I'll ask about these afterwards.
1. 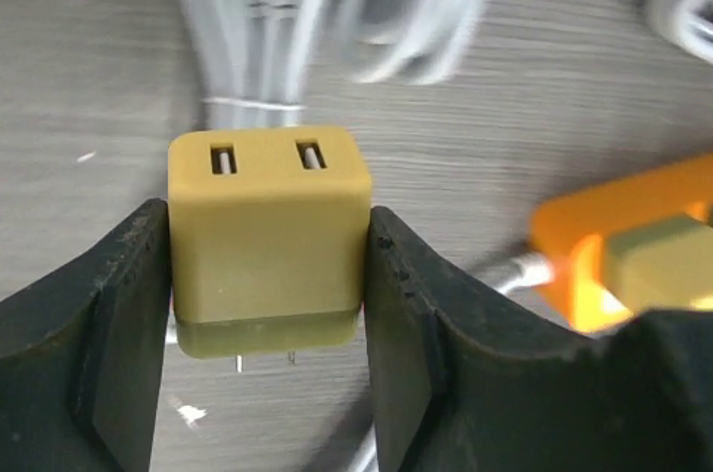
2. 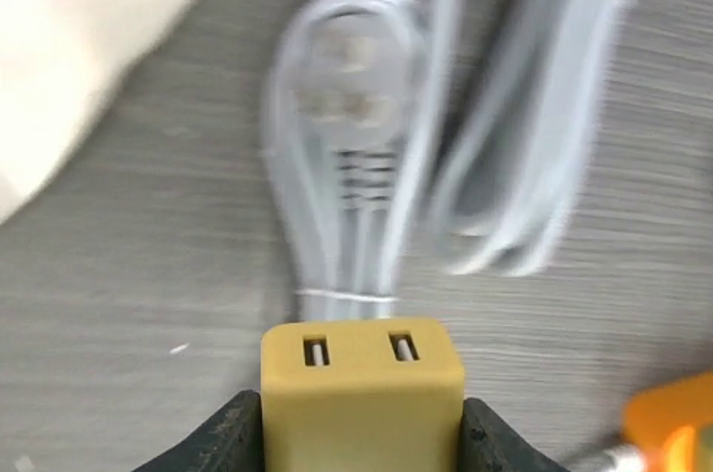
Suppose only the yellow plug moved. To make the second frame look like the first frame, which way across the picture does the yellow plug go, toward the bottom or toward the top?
toward the top
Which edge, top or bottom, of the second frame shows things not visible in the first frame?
top
